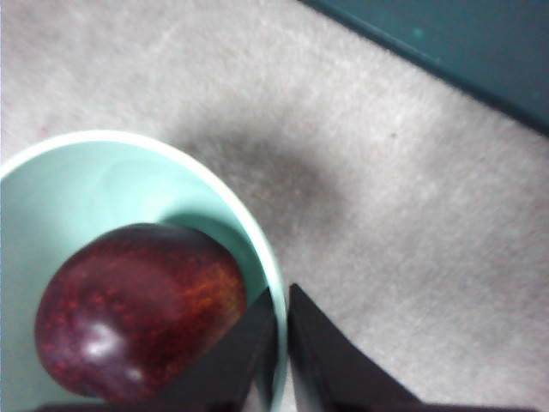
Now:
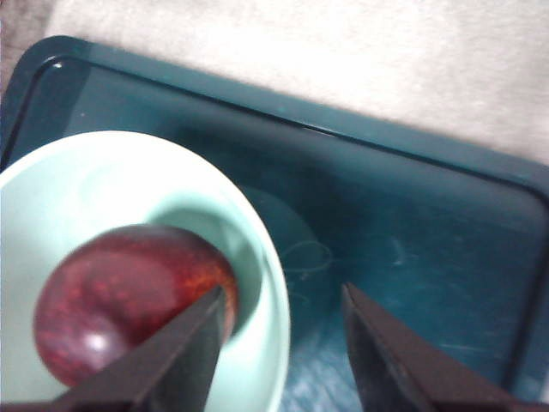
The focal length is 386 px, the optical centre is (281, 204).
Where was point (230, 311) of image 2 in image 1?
moved
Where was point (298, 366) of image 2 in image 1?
out of view
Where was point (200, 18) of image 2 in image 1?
out of view
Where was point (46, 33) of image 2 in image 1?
out of view
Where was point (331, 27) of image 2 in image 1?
out of view
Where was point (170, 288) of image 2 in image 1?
moved
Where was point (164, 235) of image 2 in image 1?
moved
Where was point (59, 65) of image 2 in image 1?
out of view
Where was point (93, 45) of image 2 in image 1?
out of view
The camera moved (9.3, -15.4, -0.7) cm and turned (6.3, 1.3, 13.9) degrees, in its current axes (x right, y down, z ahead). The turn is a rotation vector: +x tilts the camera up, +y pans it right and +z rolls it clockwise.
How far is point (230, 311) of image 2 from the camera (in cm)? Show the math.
Match in image 1: it moved, so can't triangulate
Estimated depth ~ 13.0 cm
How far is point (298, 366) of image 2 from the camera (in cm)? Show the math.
Match in image 1: out of view, so can't triangulate
Estimated depth ~ 16.1 cm
